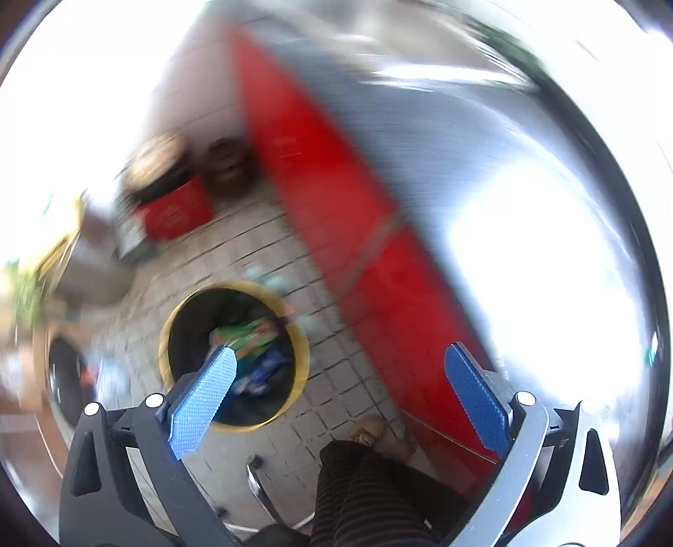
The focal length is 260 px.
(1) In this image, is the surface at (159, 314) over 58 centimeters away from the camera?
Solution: Yes.
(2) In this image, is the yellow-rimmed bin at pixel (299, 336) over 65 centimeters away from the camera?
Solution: No.
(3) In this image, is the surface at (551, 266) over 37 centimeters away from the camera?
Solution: No.
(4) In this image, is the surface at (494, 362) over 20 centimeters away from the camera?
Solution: No.
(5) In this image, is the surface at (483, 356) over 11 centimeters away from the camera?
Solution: Yes.
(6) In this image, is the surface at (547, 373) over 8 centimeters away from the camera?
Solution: Yes.
